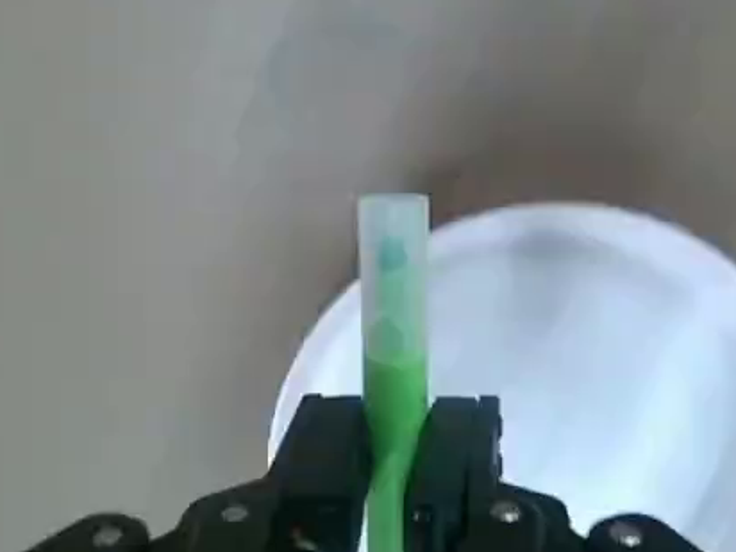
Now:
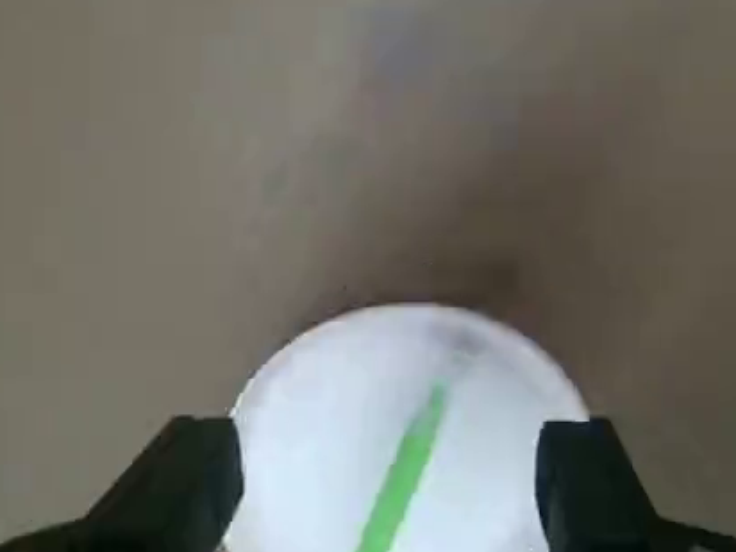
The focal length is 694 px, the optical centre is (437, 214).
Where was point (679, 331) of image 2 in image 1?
out of view
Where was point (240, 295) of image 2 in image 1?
[256, 250]
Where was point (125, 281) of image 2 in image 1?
[95, 260]
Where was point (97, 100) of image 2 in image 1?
out of view
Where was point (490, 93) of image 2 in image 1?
out of view
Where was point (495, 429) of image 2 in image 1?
[645, 368]
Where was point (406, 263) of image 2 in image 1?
[478, 159]
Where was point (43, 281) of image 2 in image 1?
out of view
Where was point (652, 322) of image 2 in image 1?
out of view
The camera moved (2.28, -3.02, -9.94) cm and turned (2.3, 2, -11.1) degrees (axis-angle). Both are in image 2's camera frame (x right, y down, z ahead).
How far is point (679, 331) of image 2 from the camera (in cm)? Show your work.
In image 1: out of view, so can't triangulate
Depth ≈ 34.1 cm
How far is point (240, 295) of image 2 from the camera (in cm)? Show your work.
In image 1: (256, 250)
Lens distortion: small
Without the rotation = (256, 250) rotated by (-2.3, -2, 11.1) degrees = (223, 240)
Parallax in y = 240 - 295 = -55 px
Pixels from centre = 240 - 214 = 26 px
Depth = (focal length × move down - pixels from centre × move ahead) / parallax = (694 × (-3.02) - 26 × (-9.94)) / (-55) = (-2095.88 - (-258.44)) / (-55) = -1837.44 / (-55) = 33.4 cm
